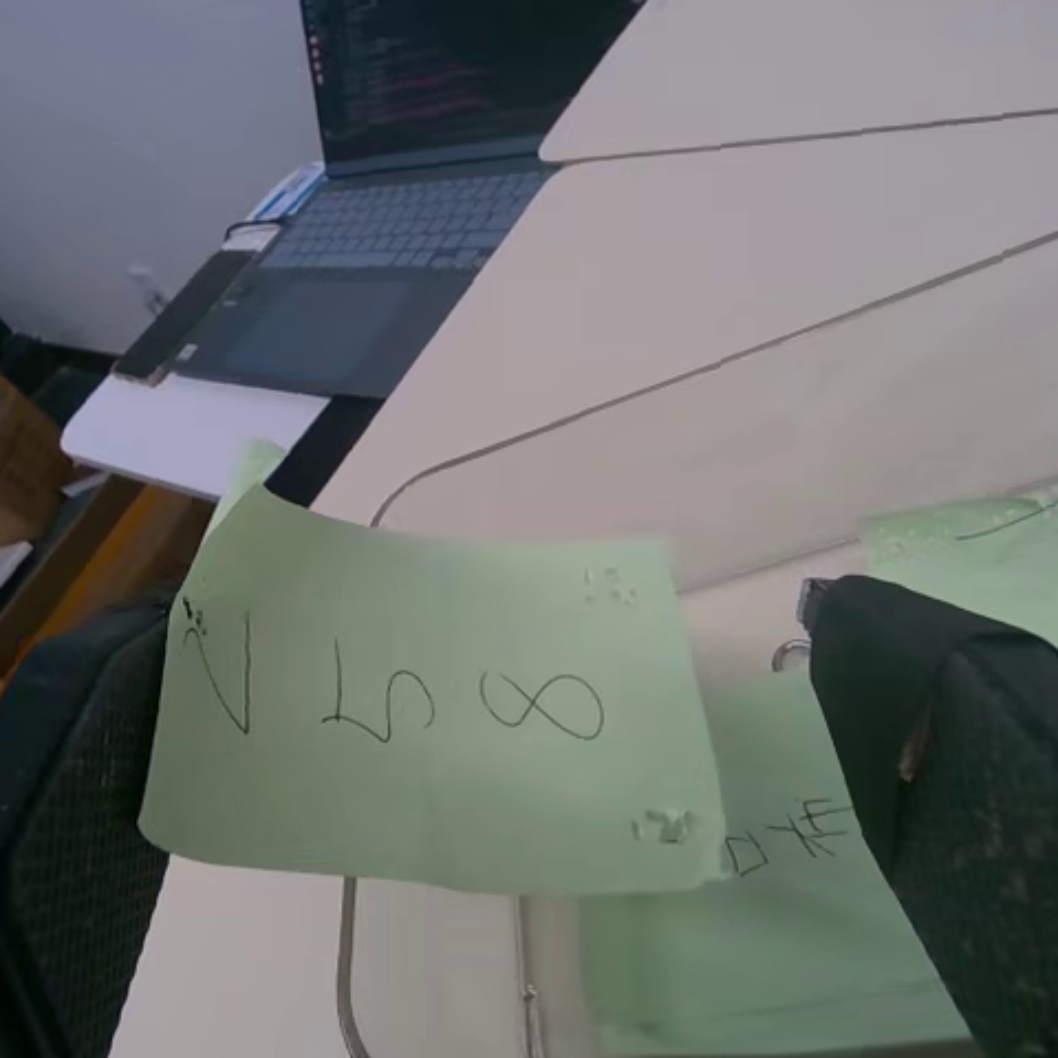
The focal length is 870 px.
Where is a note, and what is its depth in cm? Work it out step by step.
Pixel: (406, 706)
Edges: (167, 665), (708, 740)
Size in pixels = √((708 - 167)² + (740 - 665)²) = 546 px
True size ≈ 5.7 cm
Depth = focal length · true size / size in pixels = 870 · 5.7 / 546 = 9.1 cm
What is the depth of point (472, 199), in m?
0.636
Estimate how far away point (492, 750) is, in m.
0.093
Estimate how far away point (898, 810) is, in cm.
8.0
